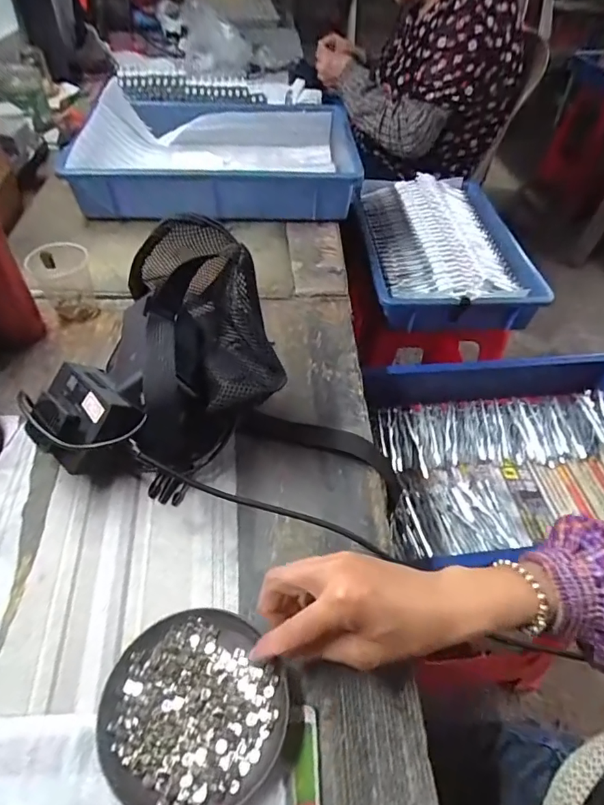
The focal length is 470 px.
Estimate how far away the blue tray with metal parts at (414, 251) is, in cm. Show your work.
Edge pixels: (372, 281), (547, 282)
Real size ≈ 33.6 cm
Size in pixels = √((547 - 372)² + (282 - 281)²) = 175 px
Depth = focal length × real size / size in pixels = 470 × 33.6 / 175 = 90.2 cm
